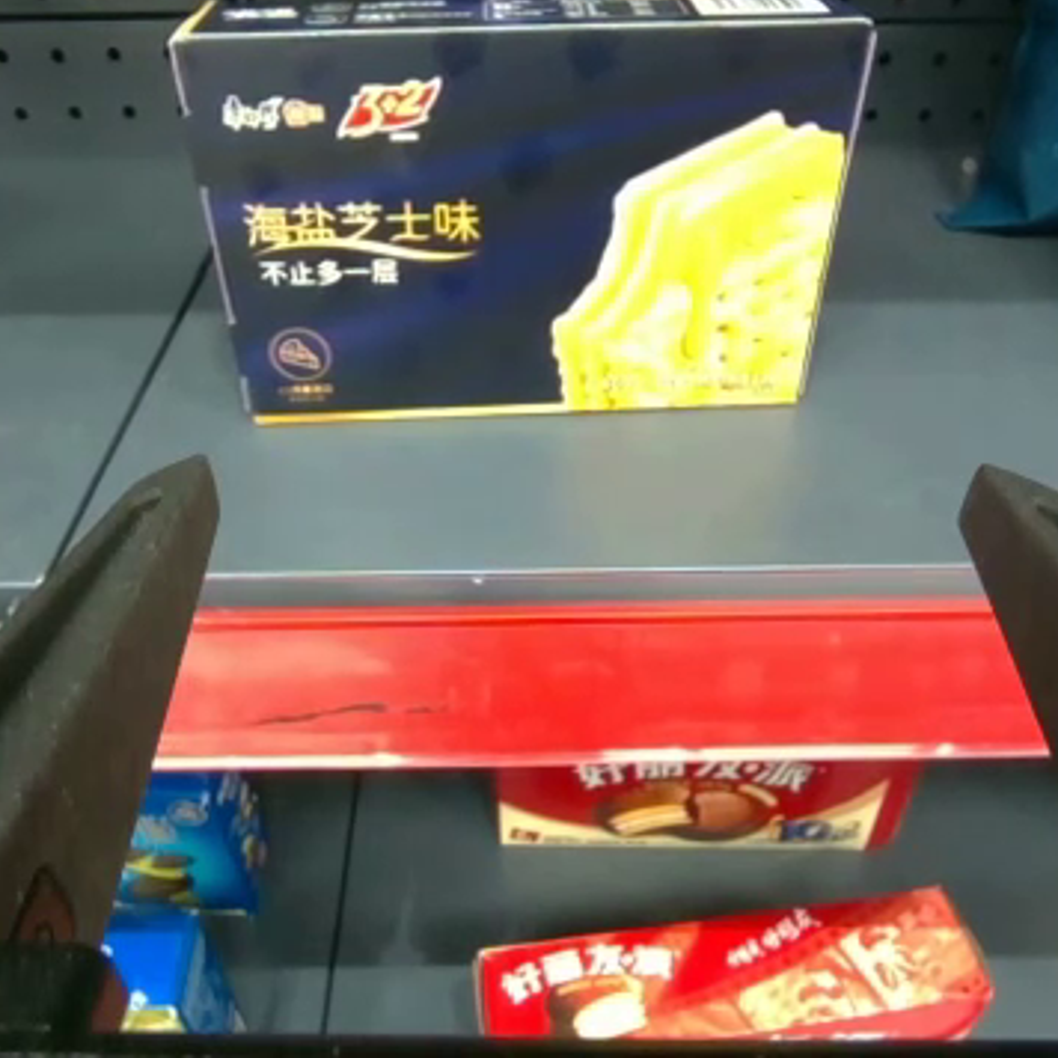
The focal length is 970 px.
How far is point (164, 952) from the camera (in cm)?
50.8
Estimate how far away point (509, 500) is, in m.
0.282
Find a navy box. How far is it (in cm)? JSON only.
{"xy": [533, 212], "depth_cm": 28.4}
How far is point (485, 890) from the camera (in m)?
0.664
